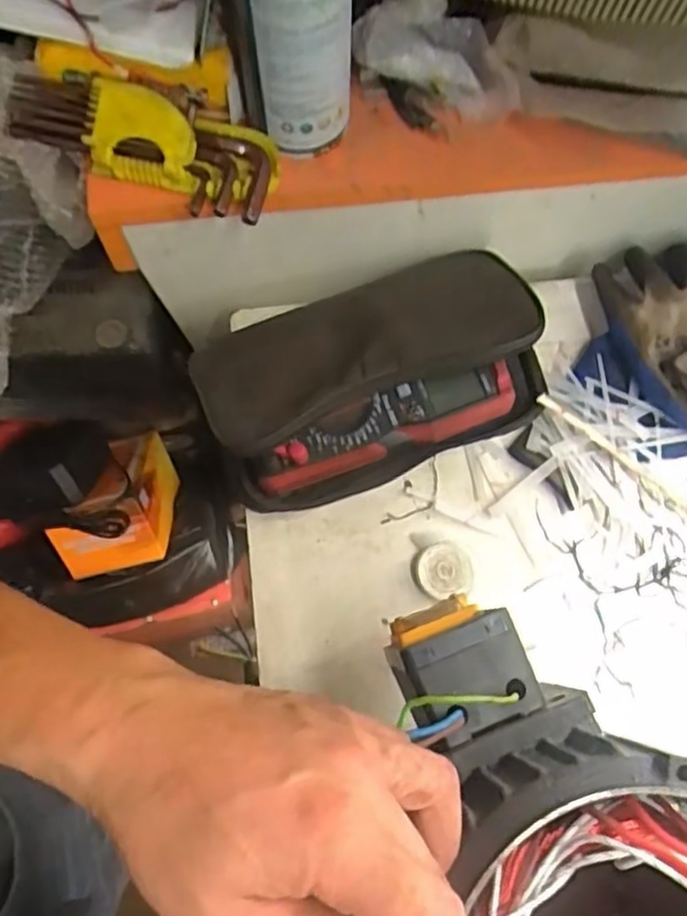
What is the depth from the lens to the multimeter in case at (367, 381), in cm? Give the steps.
Edges: (212, 434), (543, 310)
Real span parallel to the image plane ≈ 24.4 cm
Span in pixels = √((543 − 212)² + (434 − 310)²) = 353 px
Focal length ≈ 680 px
Depth = focal length × real span / span in pixels = 680 × 24.4 / 353 = 47.0 cm
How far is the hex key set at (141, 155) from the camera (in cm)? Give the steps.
Edges: (13, 76), (270, 191)
Real span parallel to the image plane ≈ 17.4 cm
Span in pixels = √((270 − 13)² + (191 − 76)²) = 282 px
Depth = focal length × real span / span in pixels = 680 × 17.4 / 282 = 42.0 cm
